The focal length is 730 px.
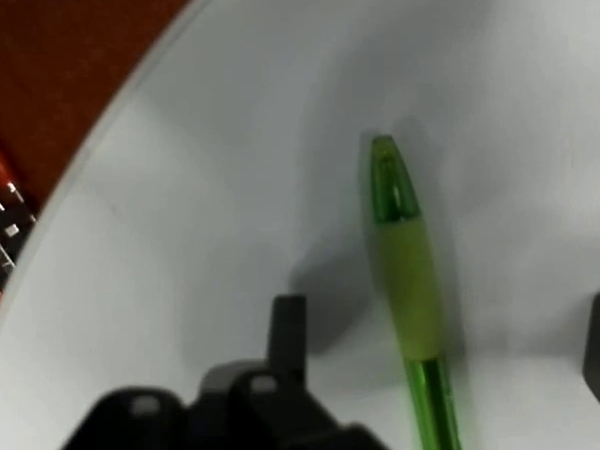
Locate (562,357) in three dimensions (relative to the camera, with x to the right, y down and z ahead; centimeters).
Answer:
(6.2, 3.1, 17.2)

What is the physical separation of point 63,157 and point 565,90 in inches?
34.25

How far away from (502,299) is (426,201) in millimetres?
30

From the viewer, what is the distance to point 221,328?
17.0 cm

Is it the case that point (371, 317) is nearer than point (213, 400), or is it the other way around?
point (213, 400)

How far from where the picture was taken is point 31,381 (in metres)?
0.17

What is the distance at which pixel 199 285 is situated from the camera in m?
0.17

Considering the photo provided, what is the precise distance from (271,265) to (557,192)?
64 mm

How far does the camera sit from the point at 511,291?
6.56 inches

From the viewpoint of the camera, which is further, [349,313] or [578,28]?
[349,313]

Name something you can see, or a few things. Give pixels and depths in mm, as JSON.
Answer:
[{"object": "pen", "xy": [415, 297], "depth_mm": 159}]

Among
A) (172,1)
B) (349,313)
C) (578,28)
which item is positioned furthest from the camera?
(172,1)

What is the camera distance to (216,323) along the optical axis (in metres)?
0.17

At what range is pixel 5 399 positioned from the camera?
17.7 cm

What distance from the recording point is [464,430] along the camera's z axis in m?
0.18

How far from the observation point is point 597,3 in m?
0.14

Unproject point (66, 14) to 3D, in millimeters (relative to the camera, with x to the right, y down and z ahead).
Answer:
(-277, -249, 888)

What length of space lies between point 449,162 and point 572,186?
0.090 ft
